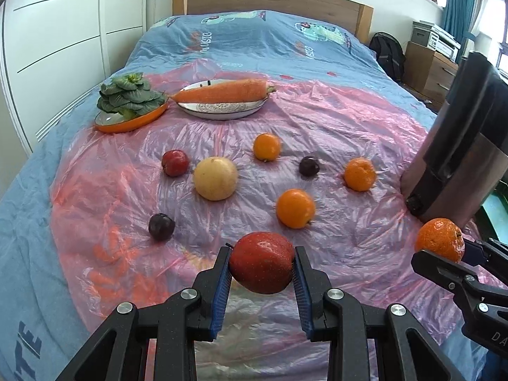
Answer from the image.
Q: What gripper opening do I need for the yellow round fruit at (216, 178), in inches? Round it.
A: Just about 2 in.
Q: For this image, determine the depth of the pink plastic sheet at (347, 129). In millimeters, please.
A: 355 mm, roughly.
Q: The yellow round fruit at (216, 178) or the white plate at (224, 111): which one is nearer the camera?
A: It's the yellow round fruit.
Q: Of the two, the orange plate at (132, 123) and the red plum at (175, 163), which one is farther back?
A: It would be the orange plate.
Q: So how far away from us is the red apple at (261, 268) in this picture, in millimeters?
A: That's 98 mm.
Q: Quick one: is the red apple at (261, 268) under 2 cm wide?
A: Nope.
